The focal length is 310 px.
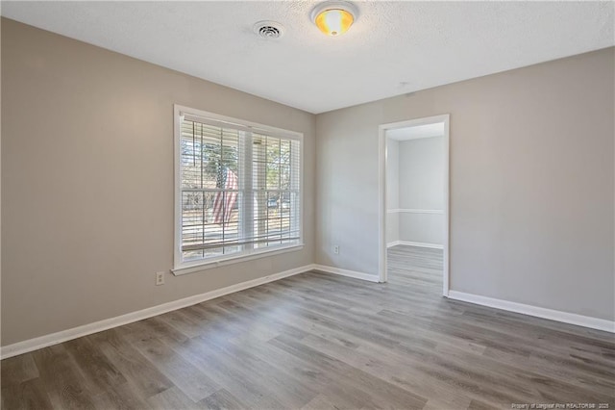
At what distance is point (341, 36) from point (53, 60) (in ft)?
7.65

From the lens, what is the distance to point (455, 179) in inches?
141

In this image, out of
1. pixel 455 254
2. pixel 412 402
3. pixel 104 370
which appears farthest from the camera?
pixel 455 254

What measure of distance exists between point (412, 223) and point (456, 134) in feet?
14.0

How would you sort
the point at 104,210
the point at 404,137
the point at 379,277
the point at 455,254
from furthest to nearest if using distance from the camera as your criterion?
the point at 404,137
the point at 379,277
the point at 455,254
the point at 104,210

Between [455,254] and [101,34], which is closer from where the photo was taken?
[101,34]

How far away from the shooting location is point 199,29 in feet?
7.89

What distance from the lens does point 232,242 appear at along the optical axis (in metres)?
3.80

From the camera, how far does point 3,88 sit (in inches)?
88.4

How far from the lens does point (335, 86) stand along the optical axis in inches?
145

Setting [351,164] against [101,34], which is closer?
[101,34]

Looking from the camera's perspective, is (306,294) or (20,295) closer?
(20,295)

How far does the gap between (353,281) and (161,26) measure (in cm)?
360

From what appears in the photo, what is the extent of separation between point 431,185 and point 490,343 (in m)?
5.13

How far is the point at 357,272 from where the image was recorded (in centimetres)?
450

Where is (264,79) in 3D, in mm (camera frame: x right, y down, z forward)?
(-481, -1410, 3455)

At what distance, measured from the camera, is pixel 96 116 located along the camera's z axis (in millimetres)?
2695

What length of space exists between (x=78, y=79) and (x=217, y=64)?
3.89 feet

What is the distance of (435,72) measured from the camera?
3240 mm

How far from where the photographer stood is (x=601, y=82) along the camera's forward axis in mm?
2734

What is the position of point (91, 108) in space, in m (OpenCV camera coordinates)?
(-1.88, -0.84, 2.67)

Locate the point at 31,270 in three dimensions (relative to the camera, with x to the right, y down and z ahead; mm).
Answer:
(-2151, 513, 2393)

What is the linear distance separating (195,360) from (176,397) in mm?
419
